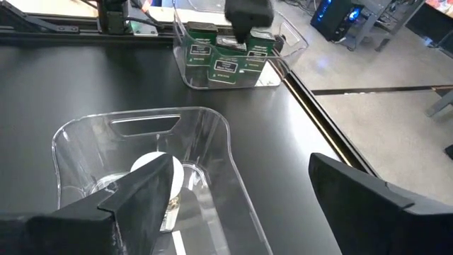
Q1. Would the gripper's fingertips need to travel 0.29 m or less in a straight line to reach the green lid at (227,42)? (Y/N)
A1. N.

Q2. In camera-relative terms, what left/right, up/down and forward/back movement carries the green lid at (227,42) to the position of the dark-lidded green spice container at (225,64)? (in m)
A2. 0.004 to the left, 0.048 down, 0.018 back

